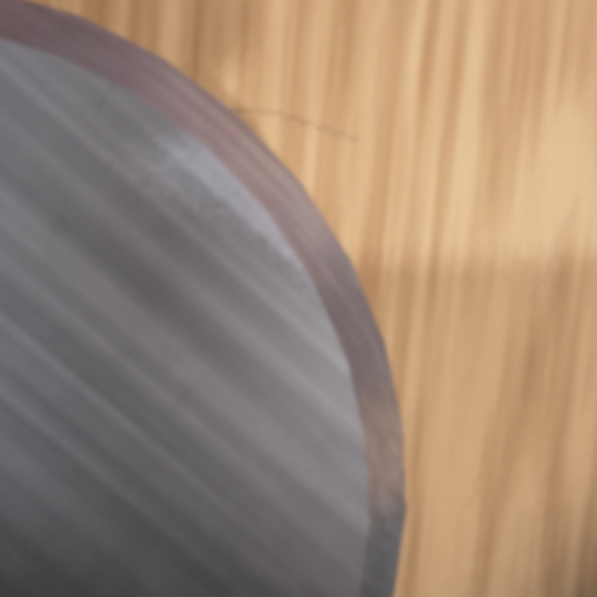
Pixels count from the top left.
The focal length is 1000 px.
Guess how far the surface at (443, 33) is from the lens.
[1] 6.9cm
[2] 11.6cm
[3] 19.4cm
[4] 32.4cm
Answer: 2
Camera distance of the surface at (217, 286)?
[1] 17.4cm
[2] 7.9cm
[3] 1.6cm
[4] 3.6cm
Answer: 2
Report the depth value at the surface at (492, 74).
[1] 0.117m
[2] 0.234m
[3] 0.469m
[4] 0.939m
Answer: 1
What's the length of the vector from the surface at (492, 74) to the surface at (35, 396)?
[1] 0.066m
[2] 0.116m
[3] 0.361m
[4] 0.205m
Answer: 1
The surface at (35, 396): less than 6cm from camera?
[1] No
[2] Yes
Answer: 1
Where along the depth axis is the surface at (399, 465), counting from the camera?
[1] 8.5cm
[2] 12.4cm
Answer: 1
